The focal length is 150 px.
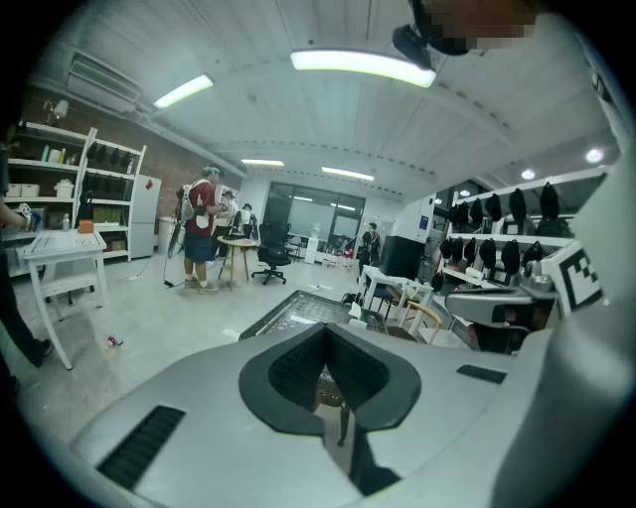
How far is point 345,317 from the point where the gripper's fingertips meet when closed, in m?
0.822

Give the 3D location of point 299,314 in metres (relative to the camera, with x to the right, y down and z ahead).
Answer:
(-0.121, 0.342, 0.781)

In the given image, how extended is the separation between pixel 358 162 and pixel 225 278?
11.484 ft

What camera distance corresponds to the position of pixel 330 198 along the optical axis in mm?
4797

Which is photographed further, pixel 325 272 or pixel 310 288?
pixel 325 272

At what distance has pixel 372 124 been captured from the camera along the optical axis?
5.990 ft

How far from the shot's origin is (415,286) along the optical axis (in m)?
1.577

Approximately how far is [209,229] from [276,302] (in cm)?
131.8

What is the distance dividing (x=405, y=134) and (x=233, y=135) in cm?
355.0

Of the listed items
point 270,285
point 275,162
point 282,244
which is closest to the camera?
point 270,285

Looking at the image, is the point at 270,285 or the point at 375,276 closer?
the point at 375,276

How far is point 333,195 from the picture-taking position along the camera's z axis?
4.782 meters

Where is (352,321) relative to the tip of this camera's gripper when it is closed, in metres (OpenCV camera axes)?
(0.141, 0.289, 0.573)

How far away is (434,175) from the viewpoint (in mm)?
2613

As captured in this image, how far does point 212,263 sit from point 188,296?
139.2cm

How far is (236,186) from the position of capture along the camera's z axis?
467.3cm

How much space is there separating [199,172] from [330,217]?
13.541 ft

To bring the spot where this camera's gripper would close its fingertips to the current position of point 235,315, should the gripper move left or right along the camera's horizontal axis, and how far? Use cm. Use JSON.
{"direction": "left", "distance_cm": 99.5}

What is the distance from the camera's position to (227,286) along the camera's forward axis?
205.2cm

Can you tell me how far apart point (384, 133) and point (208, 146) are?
4.399 m

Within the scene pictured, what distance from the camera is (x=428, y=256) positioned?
4646 mm

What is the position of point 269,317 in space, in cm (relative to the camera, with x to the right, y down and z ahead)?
(-25.0, 32.0, 66.6)

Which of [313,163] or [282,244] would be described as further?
[313,163]

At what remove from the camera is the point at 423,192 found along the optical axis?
360.4cm

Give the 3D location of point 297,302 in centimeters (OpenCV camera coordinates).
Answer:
(-15.0, 31.3, 89.7)

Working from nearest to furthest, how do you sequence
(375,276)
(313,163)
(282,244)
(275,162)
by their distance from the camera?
(375,276), (282,244), (275,162), (313,163)

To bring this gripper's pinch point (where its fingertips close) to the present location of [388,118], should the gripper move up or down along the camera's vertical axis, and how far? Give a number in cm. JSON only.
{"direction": "up", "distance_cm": 194.5}
